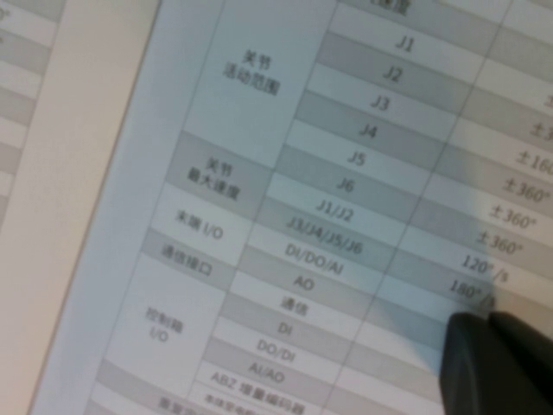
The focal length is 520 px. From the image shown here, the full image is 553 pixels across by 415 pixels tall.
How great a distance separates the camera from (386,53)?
0.113 metres

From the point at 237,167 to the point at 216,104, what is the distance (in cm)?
1.5

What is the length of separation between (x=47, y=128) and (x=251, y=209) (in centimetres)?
5.6

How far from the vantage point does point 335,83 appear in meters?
0.116

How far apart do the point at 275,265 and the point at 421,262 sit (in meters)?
0.034

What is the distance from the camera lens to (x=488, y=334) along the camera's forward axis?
0.348 ft

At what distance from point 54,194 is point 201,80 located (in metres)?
0.049

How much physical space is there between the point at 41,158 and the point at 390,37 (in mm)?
90

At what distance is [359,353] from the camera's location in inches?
4.95

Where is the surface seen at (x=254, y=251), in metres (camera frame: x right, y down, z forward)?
(-0.005, 0.008, 0.127)

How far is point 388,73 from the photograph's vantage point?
114 millimetres

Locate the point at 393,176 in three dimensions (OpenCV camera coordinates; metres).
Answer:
(0.026, -0.009, 0.117)

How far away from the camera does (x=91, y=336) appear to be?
0.141 metres

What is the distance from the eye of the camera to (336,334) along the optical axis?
0.126 m

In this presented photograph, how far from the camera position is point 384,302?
0.123 meters

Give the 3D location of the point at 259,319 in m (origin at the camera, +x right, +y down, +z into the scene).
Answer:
(-0.004, 0.025, 0.129)

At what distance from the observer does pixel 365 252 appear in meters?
0.121

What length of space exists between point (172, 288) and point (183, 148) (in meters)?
0.036
